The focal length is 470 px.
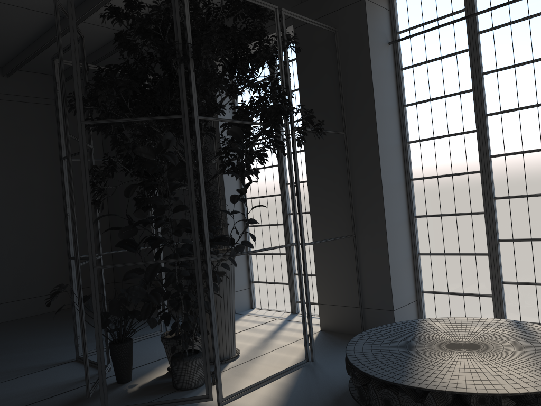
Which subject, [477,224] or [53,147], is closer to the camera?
[477,224]

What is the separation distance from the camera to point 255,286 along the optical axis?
7108mm

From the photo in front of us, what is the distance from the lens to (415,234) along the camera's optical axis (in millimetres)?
5265

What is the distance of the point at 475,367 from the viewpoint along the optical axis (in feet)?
9.71

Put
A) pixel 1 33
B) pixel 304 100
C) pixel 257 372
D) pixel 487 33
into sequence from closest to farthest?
1. pixel 257 372
2. pixel 487 33
3. pixel 304 100
4. pixel 1 33

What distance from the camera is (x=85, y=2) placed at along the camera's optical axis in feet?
19.5

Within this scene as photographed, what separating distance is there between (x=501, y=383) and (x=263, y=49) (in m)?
3.93

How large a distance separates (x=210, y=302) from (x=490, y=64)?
3.57m

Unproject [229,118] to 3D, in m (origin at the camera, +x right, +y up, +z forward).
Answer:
(-0.62, 1.28, 7.10)

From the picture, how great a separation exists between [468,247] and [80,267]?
12.5ft

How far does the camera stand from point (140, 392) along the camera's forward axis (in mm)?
4068

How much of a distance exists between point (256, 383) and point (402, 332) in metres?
1.29

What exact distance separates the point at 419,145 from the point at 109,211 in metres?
6.39

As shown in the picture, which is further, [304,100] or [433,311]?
[304,100]

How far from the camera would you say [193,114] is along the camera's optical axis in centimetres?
365

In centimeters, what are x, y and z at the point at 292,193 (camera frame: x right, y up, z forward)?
(21, 9, 444)

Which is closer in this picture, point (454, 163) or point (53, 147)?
point (454, 163)

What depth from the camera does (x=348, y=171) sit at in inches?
203

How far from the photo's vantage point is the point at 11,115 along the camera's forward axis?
8155 millimetres

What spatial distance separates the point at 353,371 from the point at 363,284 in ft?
6.33

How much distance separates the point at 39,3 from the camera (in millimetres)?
5919

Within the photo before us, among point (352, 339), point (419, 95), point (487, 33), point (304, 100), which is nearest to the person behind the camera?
point (352, 339)

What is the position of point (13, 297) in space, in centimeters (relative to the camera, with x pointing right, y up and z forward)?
(-437, -160, 796)
